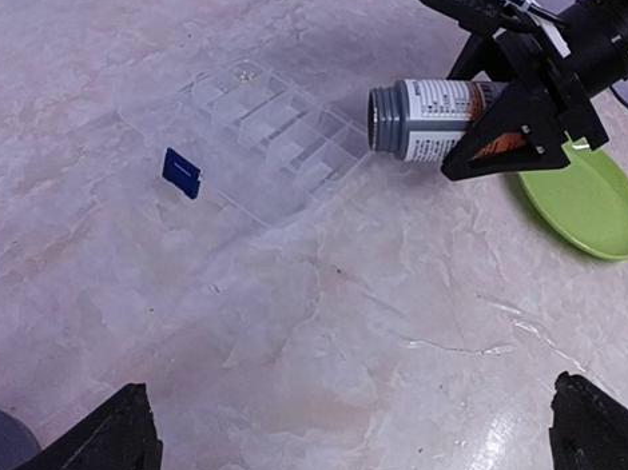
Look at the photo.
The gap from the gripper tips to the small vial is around 20.7 cm.
